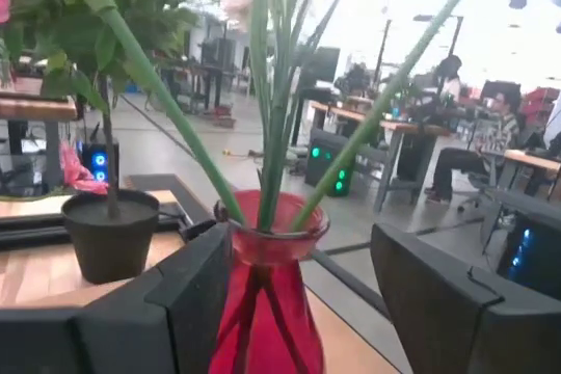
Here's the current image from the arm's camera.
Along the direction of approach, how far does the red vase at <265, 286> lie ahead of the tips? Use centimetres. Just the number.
1.5

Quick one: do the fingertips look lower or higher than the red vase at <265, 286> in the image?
higher

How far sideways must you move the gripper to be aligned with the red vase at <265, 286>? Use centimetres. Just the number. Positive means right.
-1.4

